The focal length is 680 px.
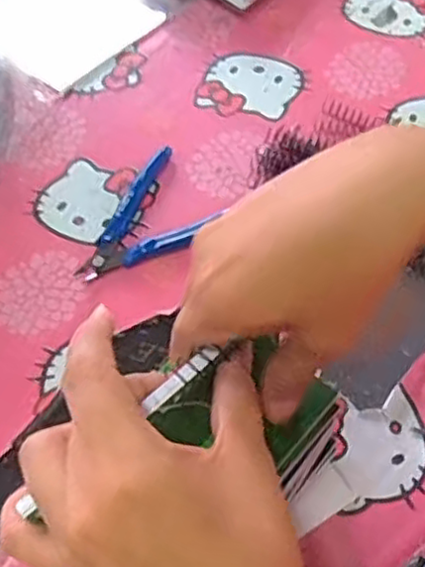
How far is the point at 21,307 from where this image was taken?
1.622 ft

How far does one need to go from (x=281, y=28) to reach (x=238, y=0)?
1.70 inches

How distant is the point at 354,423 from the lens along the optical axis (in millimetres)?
418

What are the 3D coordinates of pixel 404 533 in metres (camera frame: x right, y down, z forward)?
(0.112, 0.145, 0.379)

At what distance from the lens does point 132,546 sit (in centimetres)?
21.3

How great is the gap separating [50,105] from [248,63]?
0.17 meters

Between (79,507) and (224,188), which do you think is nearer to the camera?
(79,507)

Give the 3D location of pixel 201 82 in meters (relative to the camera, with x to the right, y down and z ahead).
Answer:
(-0.006, -0.166, 0.586)

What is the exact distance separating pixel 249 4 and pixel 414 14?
0.15 metres

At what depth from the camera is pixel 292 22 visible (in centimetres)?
60.8

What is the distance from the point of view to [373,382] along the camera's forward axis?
0.43 metres

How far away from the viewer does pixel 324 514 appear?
391 millimetres

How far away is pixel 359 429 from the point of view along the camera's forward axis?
41.5 cm

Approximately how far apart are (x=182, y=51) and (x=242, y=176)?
0.15m

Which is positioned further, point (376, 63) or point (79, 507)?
point (376, 63)

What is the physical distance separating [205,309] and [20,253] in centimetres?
29.5

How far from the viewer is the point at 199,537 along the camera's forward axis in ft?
0.70

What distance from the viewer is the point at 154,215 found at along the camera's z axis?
0.52 m

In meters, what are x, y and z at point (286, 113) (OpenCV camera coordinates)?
(0.062, -0.135, 0.552)

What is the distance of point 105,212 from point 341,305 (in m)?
0.31
